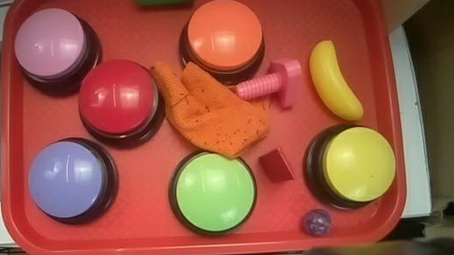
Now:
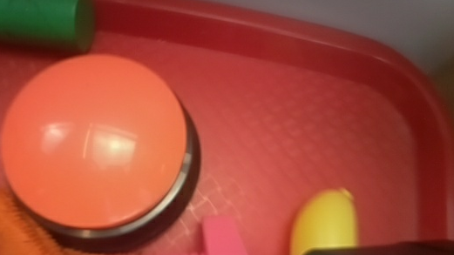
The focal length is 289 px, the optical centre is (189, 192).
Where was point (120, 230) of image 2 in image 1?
[241, 69]
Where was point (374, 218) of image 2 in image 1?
[346, 53]
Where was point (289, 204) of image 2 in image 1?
[305, 53]
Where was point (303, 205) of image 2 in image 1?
[312, 53]
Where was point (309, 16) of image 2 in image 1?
out of view
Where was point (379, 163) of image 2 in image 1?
[344, 27]
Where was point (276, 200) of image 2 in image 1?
[299, 53]
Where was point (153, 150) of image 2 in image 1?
[251, 33]
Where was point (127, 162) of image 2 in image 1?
[242, 40]
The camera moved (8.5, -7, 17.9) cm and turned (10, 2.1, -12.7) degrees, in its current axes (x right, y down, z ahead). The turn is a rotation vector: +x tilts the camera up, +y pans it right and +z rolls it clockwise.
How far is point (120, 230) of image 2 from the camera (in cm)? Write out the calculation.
Match in image 1: (241, 69)
Lens distortion: small
With the camera's turn undone = (241, 69) rotated by (-10, -2.1, 12.7) degrees = (247, 137)
Shift in x = 247 - 120 = 127 px
Pixels from centre = 247 - 189 = 58 px
Depth = (focal length * move right - pixels from centre * move ahead) / shift = (289 * 8.5 - 58 * 17.9) / 127 = (2456.5 - 1038.2) / 127 = 1418.3 / 127 = 11.2 cm
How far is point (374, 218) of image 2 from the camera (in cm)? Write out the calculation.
Match in image 1: (346, 53)
Lens distortion: too large to triangulate
Depth: about 14.2 cm
